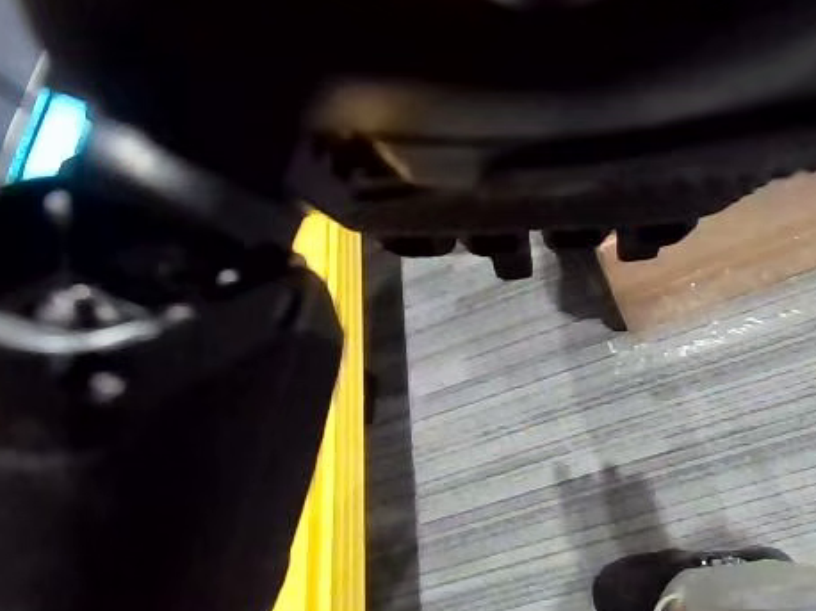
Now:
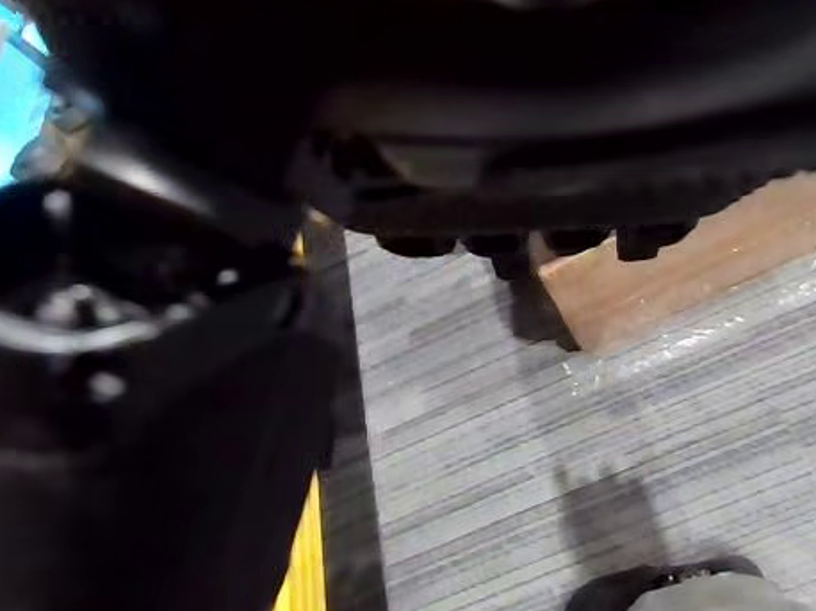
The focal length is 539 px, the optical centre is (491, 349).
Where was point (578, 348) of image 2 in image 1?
[624, 328]
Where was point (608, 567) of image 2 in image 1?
[640, 546]
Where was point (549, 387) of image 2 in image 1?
[592, 364]
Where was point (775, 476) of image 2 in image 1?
out of view
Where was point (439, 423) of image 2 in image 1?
[479, 391]
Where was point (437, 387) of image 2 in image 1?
[480, 355]
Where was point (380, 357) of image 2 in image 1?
[426, 322]
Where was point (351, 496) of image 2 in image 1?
[391, 453]
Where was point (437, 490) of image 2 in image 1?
[473, 457]
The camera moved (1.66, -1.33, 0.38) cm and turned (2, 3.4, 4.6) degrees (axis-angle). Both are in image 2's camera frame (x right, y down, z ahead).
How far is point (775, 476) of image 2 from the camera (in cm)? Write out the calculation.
In image 1: out of view, so can't triangulate
Estimated depth ≈ 56.5 cm
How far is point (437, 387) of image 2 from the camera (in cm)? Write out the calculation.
In image 1: (480, 355)
Lens distortion: small
With the camera's turn undone = (480, 355) rotated by (-2, -3.4, -4.6) degrees = (449, 376)
Parallax in x = 449 − 437 = 12 px
Pixels from centre = 449 − 491 = -42 px
Depth = (focal length × move right − pixels from centre × move ahead) ÷ parallax = (539 × 1.66 − (-42) × 0.38) ÷ 12 = (894.74 − (-15.96)) ÷ 12 = 910.7 ÷ 12 = 75.9 cm
